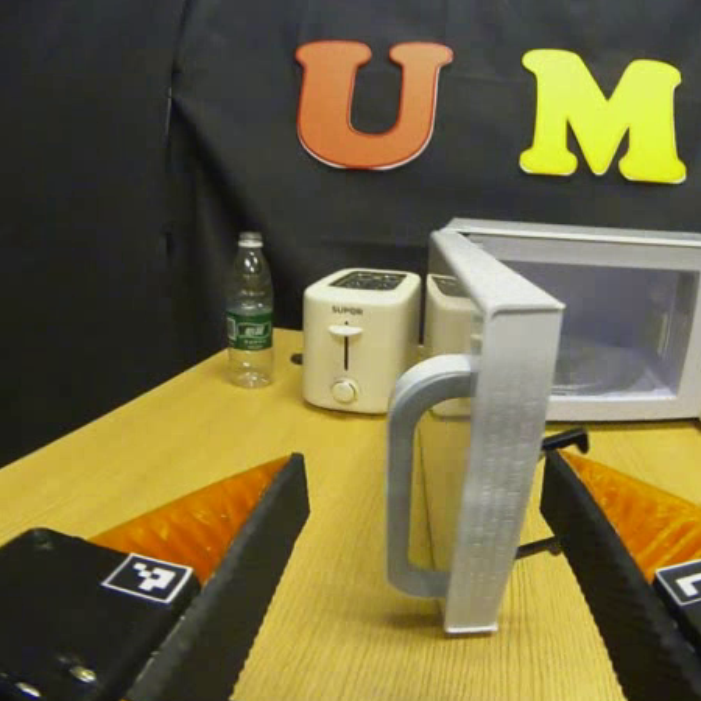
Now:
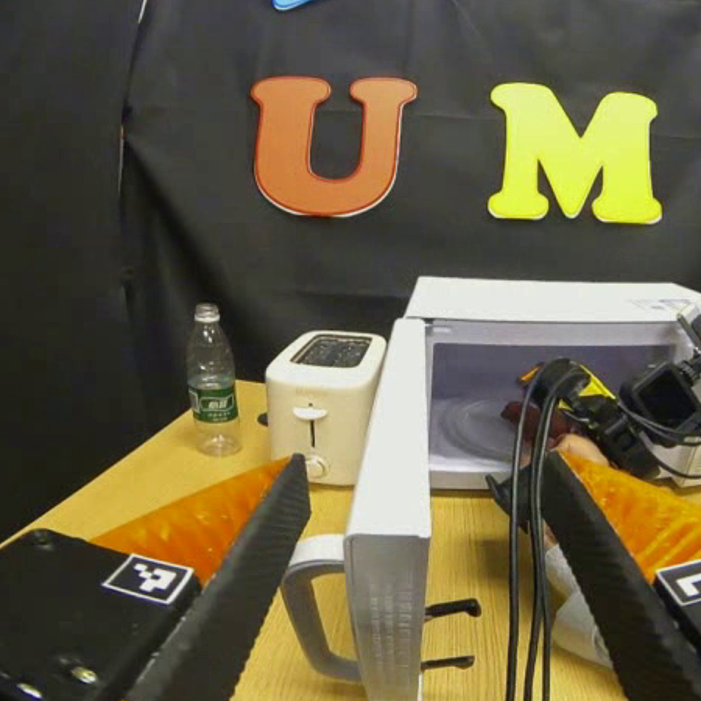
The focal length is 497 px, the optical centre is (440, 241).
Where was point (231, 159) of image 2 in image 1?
[274, 117]
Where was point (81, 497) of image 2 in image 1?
[106, 423]
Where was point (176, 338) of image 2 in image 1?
[214, 286]
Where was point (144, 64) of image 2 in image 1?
[191, 30]
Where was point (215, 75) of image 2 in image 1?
[260, 40]
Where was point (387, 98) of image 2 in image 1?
[424, 61]
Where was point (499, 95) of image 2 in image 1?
[530, 61]
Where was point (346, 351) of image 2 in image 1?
[382, 282]
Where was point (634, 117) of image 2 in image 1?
[659, 83]
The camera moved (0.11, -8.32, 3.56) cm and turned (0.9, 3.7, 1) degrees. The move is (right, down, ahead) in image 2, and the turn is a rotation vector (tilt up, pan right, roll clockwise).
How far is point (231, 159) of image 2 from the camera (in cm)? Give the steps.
Same point in image 1: (274, 117)
Lens distortion: too large to triangulate
Depth by eye ≈ 85.1 cm
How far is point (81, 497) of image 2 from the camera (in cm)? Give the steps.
Same point in image 1: (106, 423)
Lens distortion: too large to triangulate
Depth by eye ≈ 36.1 cm
